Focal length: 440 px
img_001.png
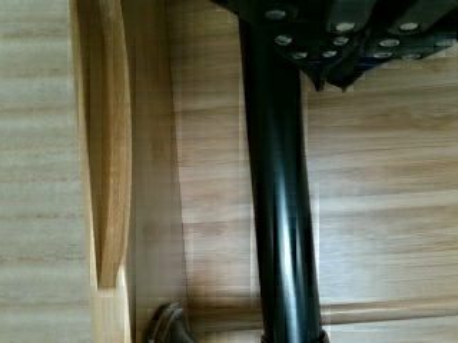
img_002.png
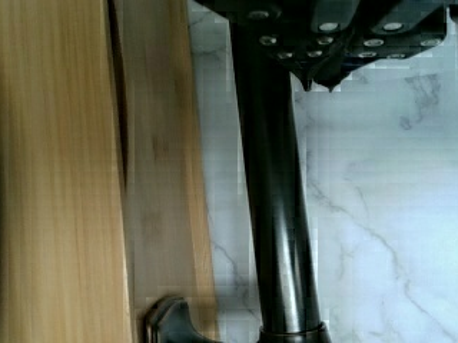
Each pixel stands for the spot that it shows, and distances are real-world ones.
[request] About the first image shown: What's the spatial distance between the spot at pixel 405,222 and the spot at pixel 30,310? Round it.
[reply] approx 20 centimeters
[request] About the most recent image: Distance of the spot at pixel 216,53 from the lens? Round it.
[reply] Somewhere near 26 centimeters.
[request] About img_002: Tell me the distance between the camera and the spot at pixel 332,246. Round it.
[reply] Somewhere near 24 centimeters.
